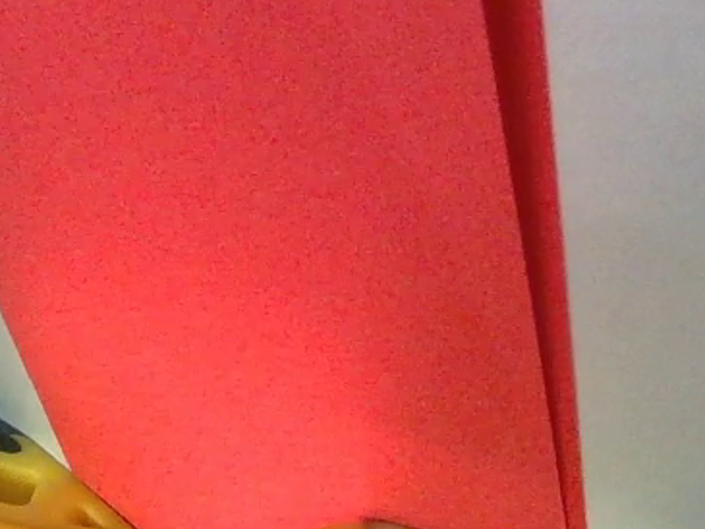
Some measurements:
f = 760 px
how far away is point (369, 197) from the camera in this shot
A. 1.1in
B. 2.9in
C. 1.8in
B

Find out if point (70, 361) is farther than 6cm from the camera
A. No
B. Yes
B

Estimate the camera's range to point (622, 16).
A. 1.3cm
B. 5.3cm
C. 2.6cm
B

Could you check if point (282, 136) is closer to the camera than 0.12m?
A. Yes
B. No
A

